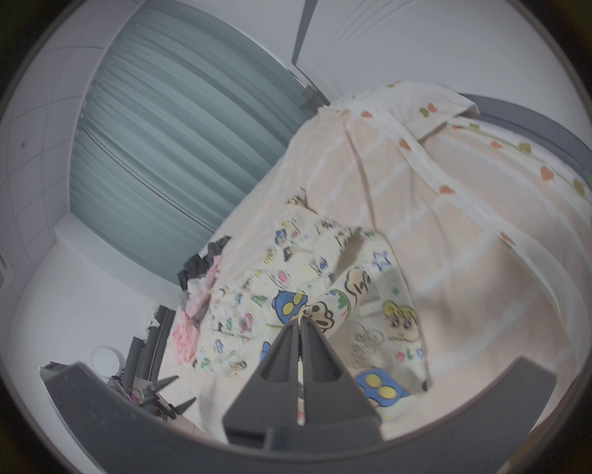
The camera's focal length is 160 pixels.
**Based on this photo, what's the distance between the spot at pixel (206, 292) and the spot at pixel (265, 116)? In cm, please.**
144.3 centimeters.

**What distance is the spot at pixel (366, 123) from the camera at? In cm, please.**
24.4 centimeters.

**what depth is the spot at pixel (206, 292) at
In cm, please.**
59.0 centimeters.

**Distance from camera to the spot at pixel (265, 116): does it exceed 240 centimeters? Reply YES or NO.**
NO.

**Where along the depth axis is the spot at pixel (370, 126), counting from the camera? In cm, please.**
24.0 centimeters.

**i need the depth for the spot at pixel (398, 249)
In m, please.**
0.173 meters.

